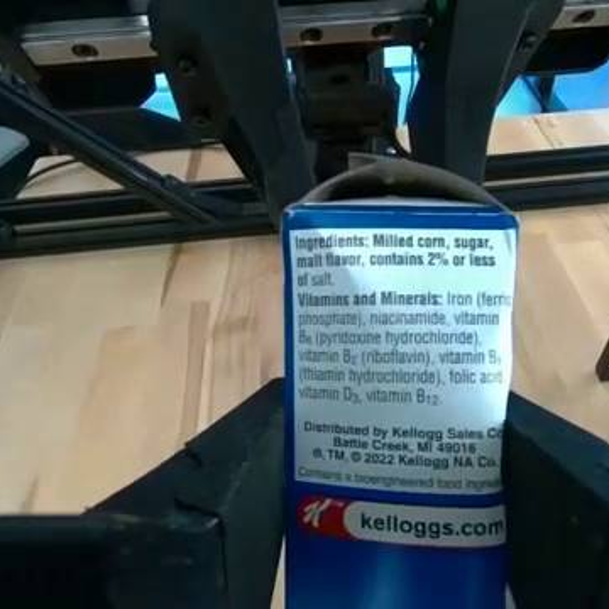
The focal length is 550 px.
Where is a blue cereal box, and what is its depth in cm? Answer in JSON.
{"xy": [400, 263], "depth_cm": 8.8}
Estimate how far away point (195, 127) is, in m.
0.162
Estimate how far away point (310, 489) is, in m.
0.091
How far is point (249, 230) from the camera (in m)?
0.533
